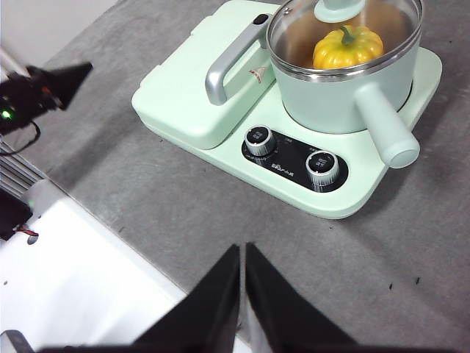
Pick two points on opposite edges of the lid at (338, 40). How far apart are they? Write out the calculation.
Actual size: about 14.8 cm
Edge pixels: (268, 40), (417, 40)
Apparent size = 417 - 268 = 149 px
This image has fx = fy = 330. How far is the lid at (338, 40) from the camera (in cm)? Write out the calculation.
Distance = focal length * actual size / apparent size = 330 * 14.8 / 149 = 32.8 cm
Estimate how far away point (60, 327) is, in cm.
40.9
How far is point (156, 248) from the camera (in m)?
0.433
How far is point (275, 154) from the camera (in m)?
0.387
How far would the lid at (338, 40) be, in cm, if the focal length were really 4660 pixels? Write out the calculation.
Distance = focal length * actual size / apparent size = 4660 * 14.8 / 149 = 462.9 cm
